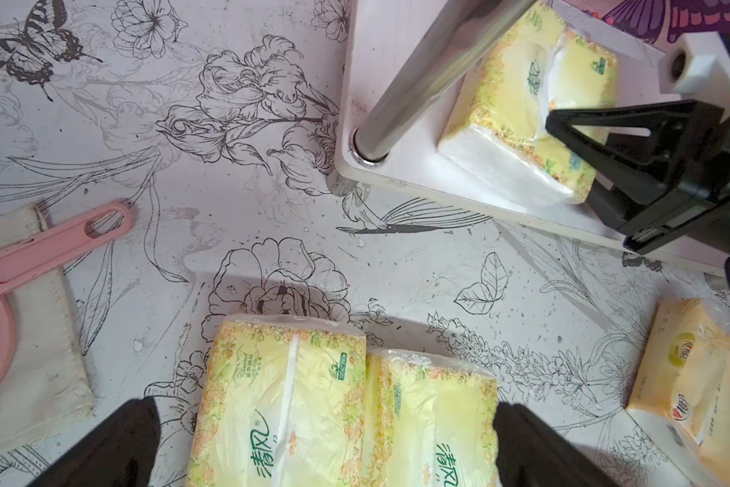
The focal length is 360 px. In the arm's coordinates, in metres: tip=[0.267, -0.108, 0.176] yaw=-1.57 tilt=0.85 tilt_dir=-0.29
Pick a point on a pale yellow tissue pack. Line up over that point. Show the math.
Pale yellow tissue pack: at (698, 406)
Spot straight below the gripper: (260, 385)
Error right in the image ~ 0.373 m
Error up in the image ~ -0.023 m
Image right, in the arm's axes = (cos(yaw), sin(yaw)) = (cos(-1.57), sin(-1.57)) = (0.001, -1.000)
Image up, in the arm's axes = (-sin(yaw), cos(yaw)) = (1.000, 0.001)
Move = error right * image right + error up * image up = 0.373 * (0.001, -1.000) + (-0.023) * (1.000, 0.001) = (-0.023, -0.373) m
Target = tip + move = (0.267, -0.108) + (-0.023, -0.373) = (0.244, -0.481) m
Length of the move = sqrt((-0.023)**2 + (-0.373)**2) = 0.374 m
Already lined up (within 0.02 m)? 0.374 >= 0.02, so no
